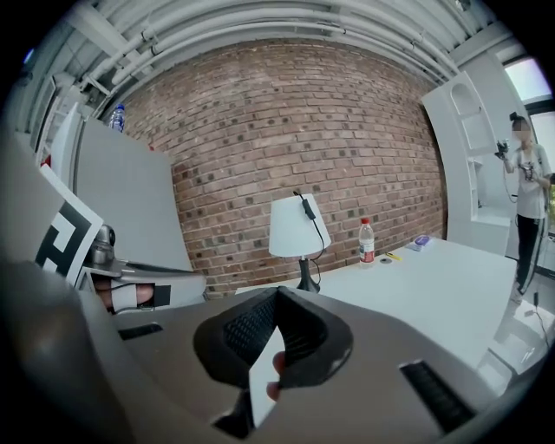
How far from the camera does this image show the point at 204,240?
0.685 metres

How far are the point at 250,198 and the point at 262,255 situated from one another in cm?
31.5

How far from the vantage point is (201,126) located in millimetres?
604

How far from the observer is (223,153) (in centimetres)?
63.3

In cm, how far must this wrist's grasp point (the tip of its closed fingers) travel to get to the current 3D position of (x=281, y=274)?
66.1

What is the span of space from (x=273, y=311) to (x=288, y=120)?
828 mm

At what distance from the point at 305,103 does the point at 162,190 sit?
2.980 ft

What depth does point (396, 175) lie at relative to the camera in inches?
26.65

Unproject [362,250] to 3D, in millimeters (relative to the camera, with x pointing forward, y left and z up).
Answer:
(501, -364, -121)

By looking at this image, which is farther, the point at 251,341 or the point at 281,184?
the point at 281,184

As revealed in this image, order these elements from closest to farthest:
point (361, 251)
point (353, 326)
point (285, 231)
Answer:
point (353, 326)
point (285, 231)
point (361, 251)

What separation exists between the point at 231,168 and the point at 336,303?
2.364 ft

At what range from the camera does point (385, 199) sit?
692 millimetres

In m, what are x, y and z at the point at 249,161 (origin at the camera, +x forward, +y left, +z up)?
(0.644, 0.152, 0.317)

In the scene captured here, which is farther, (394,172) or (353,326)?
(394,172)

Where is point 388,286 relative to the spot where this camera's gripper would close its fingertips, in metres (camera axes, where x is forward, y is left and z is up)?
(0.254, -0.400, -0.178)

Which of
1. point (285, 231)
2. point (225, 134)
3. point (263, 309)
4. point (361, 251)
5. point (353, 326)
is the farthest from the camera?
point (225, 134)

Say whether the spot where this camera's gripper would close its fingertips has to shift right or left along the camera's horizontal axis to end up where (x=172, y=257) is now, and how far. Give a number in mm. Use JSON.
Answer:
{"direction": "left", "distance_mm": 490}

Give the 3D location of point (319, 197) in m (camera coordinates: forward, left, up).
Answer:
(0.677, -0.221, 0.133)

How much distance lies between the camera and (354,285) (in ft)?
1.408

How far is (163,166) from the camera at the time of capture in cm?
51.2

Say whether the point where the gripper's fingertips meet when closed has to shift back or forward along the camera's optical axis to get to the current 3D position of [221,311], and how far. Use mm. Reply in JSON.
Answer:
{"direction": "back", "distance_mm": 44}

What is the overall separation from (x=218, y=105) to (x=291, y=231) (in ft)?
2.810

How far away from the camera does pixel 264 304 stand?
8.3cm

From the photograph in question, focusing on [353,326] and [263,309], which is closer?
[353,326]

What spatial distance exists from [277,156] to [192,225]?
0.610 meters

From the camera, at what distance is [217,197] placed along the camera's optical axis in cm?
66.0
